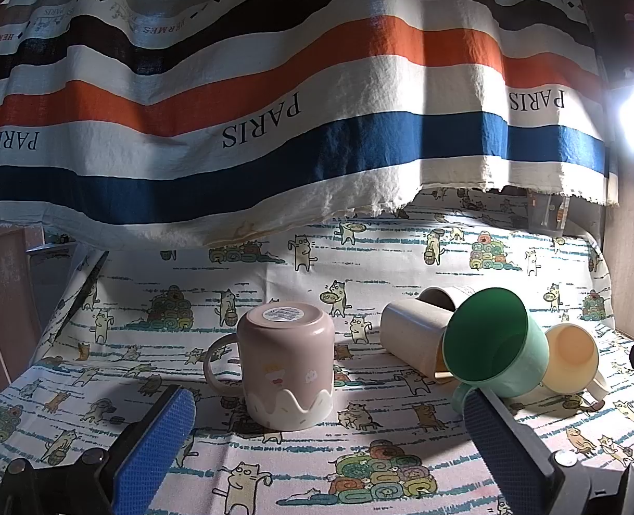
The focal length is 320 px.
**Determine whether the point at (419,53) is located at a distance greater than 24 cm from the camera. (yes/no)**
Yes

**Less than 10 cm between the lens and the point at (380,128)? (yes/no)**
No

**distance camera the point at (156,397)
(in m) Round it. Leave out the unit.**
0.28

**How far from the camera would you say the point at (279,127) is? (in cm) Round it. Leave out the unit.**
37

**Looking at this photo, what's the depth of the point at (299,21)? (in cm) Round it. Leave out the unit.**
37

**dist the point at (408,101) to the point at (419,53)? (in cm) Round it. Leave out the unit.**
11

